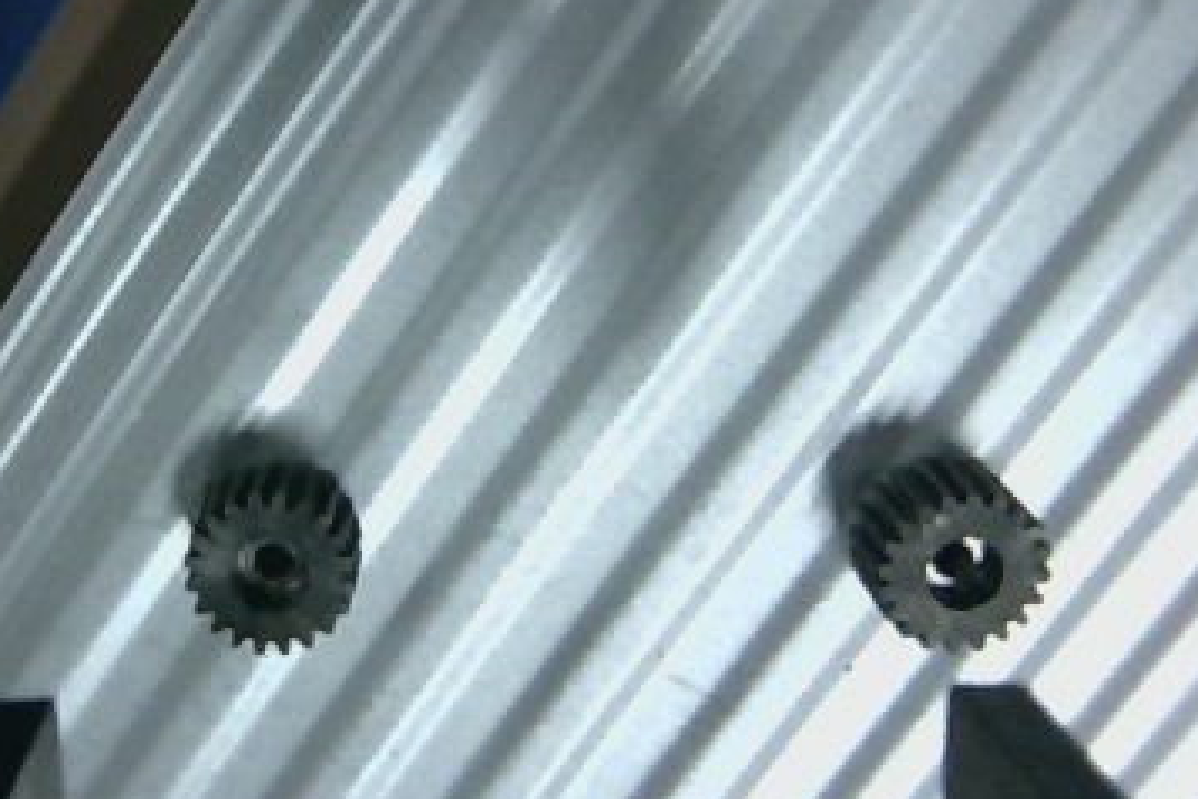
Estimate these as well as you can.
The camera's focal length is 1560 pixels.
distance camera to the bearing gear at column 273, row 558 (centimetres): 19.7
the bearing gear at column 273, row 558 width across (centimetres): 2.1
